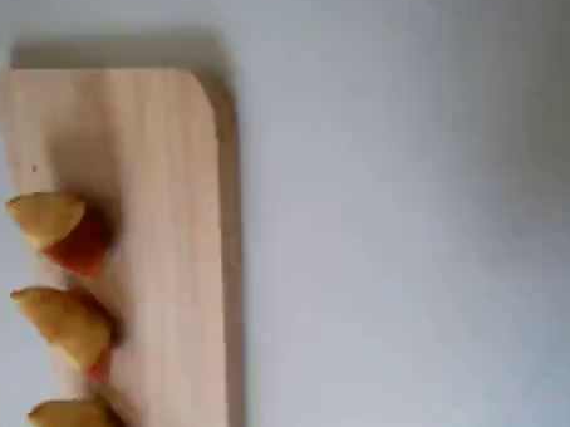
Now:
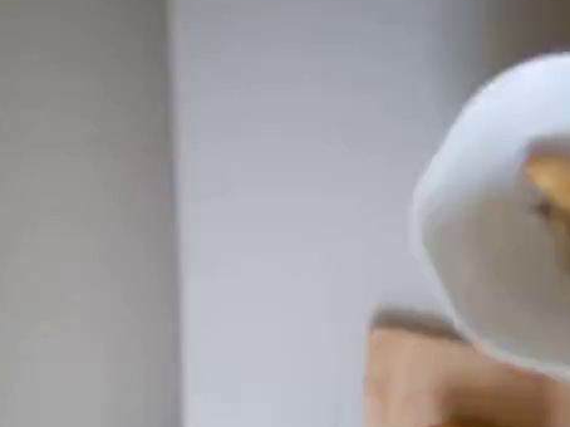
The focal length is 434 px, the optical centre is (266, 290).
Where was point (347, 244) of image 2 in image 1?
out of view
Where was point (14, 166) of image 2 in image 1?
out of view
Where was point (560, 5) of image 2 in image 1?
out of view
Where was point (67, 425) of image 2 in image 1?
out of view
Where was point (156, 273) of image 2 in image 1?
out of view
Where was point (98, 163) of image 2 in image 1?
out of view
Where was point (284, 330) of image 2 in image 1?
out of view
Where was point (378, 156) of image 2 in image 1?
out of view
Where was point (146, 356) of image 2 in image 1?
out of view
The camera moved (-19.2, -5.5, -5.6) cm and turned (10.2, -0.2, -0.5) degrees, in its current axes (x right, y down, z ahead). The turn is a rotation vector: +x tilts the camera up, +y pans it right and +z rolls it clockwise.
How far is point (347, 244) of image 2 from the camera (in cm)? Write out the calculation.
In image 1: out of view, so can't triangulate
Depth ≈ 28.4 cm
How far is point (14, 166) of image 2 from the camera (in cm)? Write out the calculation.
In image 1: out of view, so can't triangulate
Depth ≈ 32.7 cm
